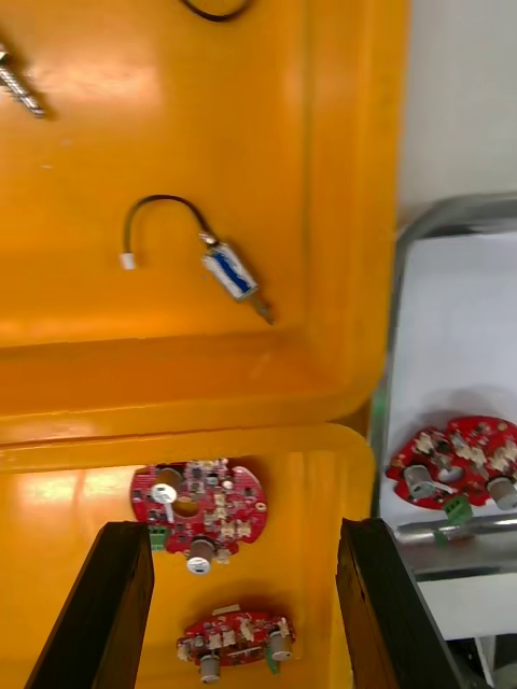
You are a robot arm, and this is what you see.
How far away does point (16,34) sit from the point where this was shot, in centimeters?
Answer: 18.4
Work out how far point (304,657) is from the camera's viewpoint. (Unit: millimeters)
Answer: 343
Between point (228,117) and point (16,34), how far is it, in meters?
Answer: 0.098
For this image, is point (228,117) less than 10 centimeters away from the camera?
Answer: no
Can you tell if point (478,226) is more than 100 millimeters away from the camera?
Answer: yes
